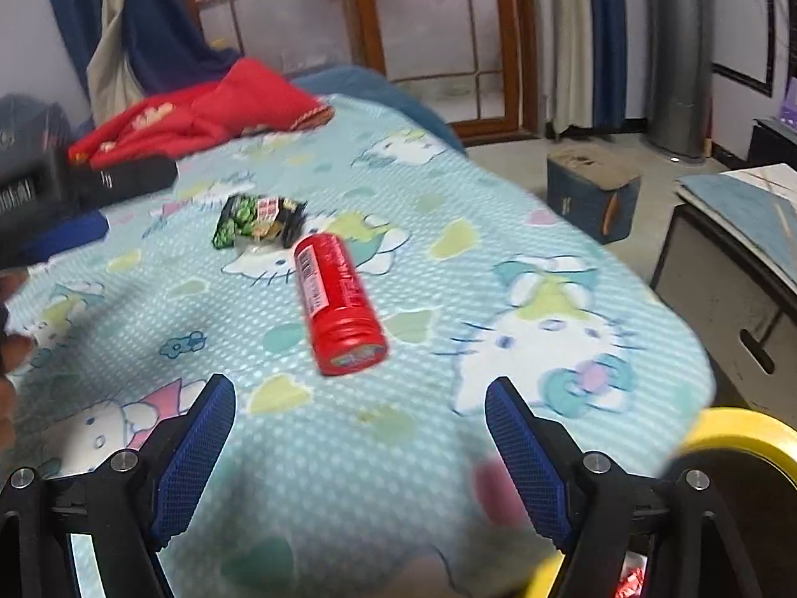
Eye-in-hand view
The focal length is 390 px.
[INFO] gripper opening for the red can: 32 mm
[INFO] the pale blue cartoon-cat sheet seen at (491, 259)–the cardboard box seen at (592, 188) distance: 1010 mm
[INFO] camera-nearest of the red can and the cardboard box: the red can
